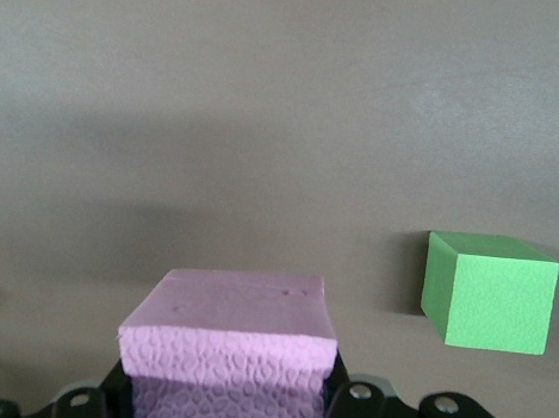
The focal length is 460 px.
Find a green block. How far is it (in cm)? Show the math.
Pixel: (490, 291)
Endpoints: (424, 285), (553, 300)
Apparent span = √((553 − 424)² + (300 − 285)²) = 130 px
True span ≈ 8.1 cm
Distance from the camera = focal length × true span / apparent span = 460 × 8.1 / 130 = 28.7 cm
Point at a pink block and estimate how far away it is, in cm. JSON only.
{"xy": [227, 356], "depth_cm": 12.3}
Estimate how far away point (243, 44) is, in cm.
33.5
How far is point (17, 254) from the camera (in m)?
0.37
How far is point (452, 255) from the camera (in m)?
0.29
